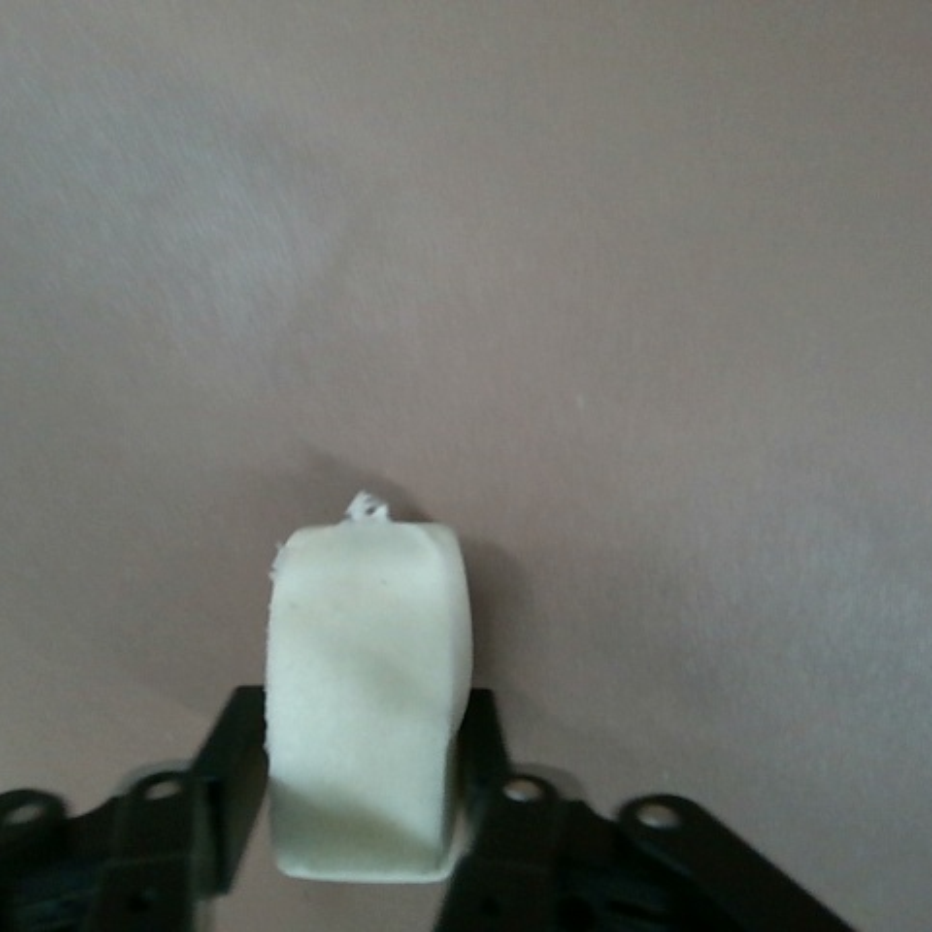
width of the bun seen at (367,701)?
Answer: Maybe 3.7 cm.
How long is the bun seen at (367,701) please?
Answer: Somewhere around 7.4 cm.
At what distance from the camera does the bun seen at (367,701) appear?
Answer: I'd say 13.3 cm.
